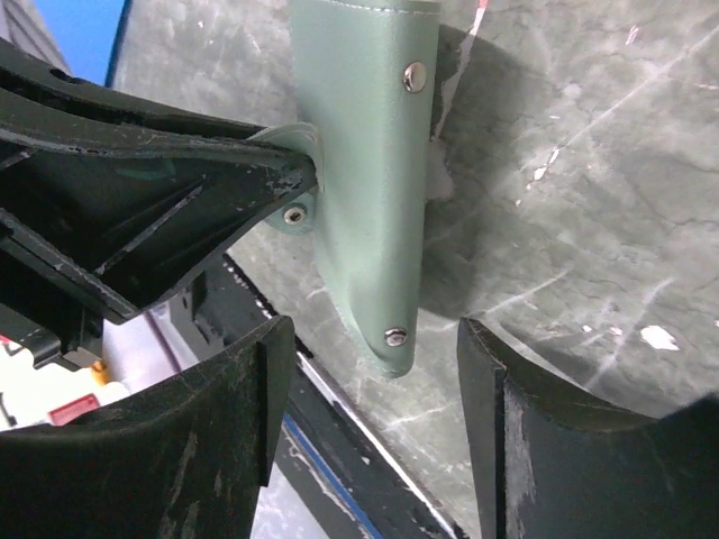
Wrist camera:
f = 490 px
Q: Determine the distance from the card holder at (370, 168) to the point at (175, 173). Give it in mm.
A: 69 millimeters
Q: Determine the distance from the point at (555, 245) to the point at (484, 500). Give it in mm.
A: 69 millimeters
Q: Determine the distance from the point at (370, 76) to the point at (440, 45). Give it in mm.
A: 38 millimeters
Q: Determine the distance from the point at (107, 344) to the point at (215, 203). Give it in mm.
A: 595 millimeters
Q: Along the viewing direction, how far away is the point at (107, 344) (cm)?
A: Roughly 67.6 centimeters from the viewpoint.
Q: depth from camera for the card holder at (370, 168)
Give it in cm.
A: About 12.6 centimeters from the camera.
